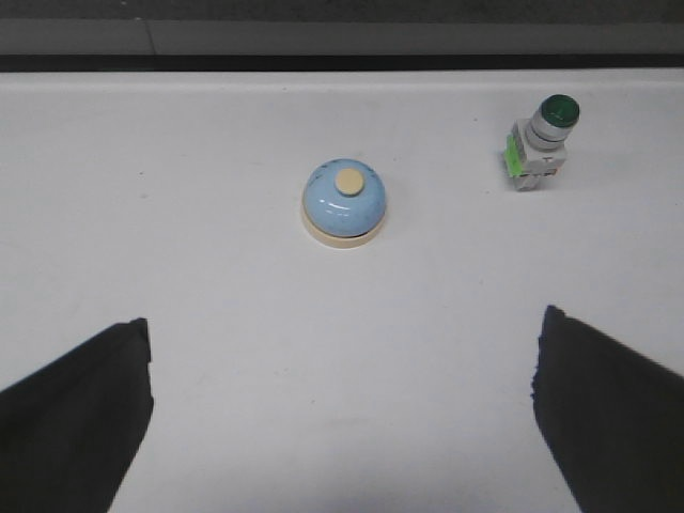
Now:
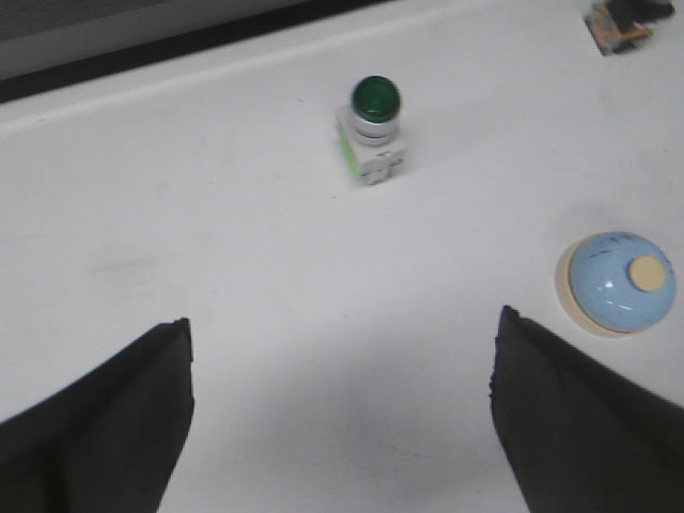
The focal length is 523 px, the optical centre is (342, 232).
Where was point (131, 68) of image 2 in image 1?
[355, 71]
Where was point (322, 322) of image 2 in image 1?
[466, 280]
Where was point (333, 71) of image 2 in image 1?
[505, 105]
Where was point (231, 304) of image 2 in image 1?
[398, 247]
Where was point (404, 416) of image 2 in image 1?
[523, 369]
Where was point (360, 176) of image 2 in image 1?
[518, 177]
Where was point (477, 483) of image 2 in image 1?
hidden
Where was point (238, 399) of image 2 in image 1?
[392, 316]
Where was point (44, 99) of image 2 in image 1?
[290, 76]
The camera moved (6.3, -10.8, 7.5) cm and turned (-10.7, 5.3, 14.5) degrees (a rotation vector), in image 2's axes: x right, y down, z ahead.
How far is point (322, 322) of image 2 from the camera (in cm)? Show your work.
Same point in image 1: (466, 280)
Lens distortion: small
Corrected for the turn = (466, 280) rotated by (10.7, -5.3, -14.5) degrees = (412, 157)
Disparity in y = 157 - 322 = -165 px
Pixels from centre = 157 - 232 = -75 px
Depth = (focal length · move down - pixels from centre · move ahead) / disparity = (523 · (-10.8) - (-75) · 7.5) / (-165) = (-5648.4 - (-562.5)) / (-165) = -5085.9 / (-165) = 30.8 cm
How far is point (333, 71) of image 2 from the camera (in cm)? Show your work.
Same point in image 1: (505, 105)
Lens distortion: small
Corrected for the turn = (505, 105) rotated by (10.7, -5.3, -14.5) degrees = (412, -33)
Disparity in y = -33 - 71 = -104 px
Pixels from centre = -33 - 232 = -265 px
Depth = (focal length · move down - pixels from centre · move ahead) / disparity = (523 · (-10.8) - (-265) · 7.5) / (-104) = (-5648.4 - (-1987.5)) / (-104) = -3660.9 / (-104) = 35.2 cm
